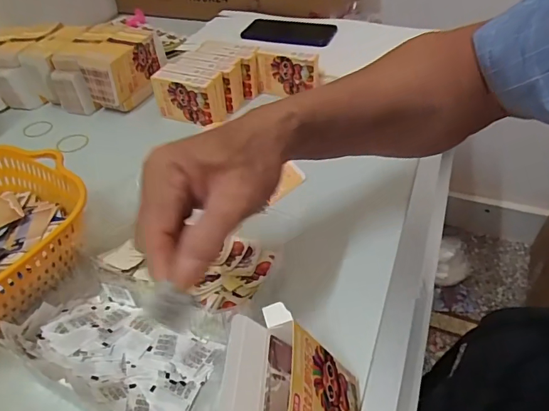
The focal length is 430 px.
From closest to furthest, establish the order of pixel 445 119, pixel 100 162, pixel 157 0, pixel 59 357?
1. pixel 59 357
2. pixel 445 119
3. pixel 100 162
4. pixel 157 0

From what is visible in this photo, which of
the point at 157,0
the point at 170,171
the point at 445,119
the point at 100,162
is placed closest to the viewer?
the point at 170,171

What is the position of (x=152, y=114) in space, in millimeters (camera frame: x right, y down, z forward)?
(-186, -140, 649)

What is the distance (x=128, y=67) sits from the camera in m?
0.645

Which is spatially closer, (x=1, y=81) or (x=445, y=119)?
(x=445, y=119)

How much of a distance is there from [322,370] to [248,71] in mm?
493

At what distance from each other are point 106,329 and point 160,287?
15.3 cm

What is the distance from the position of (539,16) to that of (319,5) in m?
0.753

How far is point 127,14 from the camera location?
1.062 m

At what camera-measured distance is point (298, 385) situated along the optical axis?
0.255m

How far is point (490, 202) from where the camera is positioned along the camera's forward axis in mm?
1355

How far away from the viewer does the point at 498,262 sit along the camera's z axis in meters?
1.326

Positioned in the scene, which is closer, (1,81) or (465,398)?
(465,398)

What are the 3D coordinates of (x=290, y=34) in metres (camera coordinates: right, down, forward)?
(0.029, -0.315, 0.800)

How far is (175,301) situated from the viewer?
9.50 inches

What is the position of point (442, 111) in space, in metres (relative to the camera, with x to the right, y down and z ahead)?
(0.135, -0.076, 0.357)

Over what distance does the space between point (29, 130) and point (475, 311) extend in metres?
1.145

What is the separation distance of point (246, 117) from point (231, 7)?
77.5cm

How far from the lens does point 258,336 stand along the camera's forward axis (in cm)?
28.0

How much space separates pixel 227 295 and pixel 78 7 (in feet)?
3.257

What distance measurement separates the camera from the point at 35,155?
0.438 meters

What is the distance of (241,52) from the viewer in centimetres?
66.7

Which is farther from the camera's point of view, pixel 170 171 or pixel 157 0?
pixel 157 0
